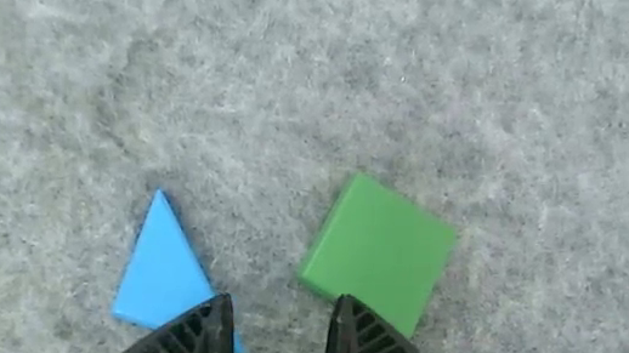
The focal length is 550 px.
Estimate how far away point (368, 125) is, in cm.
17.0
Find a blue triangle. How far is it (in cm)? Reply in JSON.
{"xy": [165, 283], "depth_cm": 14.0}
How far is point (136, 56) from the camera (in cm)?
15.5
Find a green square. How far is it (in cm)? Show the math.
Location: (381, 250)
Opposite edges: (325, 224), (434, 283)
Size in pixels = √((434 - 325)² + (283 - 224)²) = 124 px
Actual size ≈ 3.6 cm
Depth = focal length · actual size / size in pixels = 550 · 3.6 / 124 = 16.0 cm
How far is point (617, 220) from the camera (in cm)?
18.9
